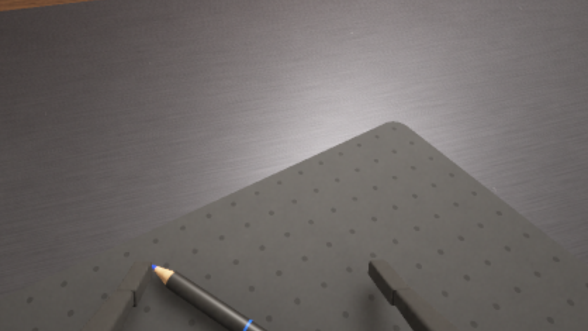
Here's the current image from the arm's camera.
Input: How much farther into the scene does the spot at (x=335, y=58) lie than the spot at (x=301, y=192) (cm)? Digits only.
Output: 10.2
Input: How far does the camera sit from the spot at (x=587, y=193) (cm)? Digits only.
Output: 23.6
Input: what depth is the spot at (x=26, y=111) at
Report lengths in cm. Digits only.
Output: 22.9
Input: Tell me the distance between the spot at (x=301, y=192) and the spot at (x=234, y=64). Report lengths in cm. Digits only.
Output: 14.6
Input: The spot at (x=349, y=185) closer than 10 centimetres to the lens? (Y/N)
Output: N.
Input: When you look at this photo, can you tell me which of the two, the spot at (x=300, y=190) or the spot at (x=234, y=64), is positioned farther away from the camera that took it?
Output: spot at (x=234, y=64)
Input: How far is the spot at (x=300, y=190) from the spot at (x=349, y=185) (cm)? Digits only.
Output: 3.1
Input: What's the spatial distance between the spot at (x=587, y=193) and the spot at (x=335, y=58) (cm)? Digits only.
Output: 19.5
